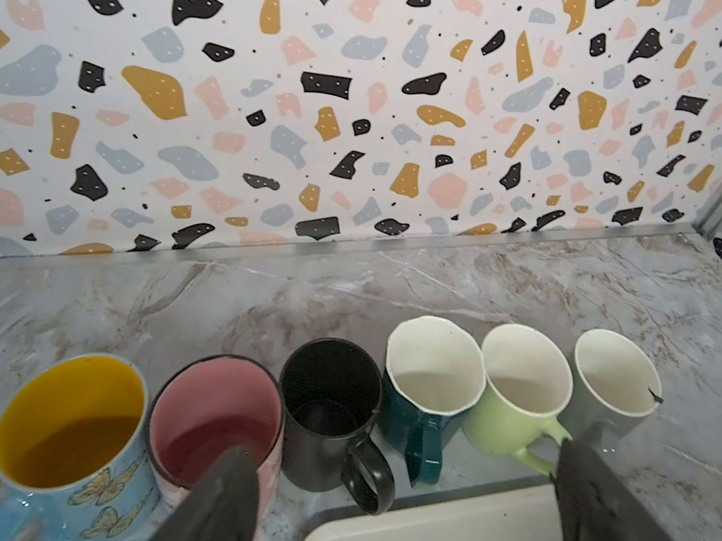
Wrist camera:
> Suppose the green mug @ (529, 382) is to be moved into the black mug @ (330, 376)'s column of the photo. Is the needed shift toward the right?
no
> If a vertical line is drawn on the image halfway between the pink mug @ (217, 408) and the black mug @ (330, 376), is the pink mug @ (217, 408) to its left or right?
left
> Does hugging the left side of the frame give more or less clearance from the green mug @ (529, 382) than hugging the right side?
more
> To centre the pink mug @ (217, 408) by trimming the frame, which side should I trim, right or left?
right
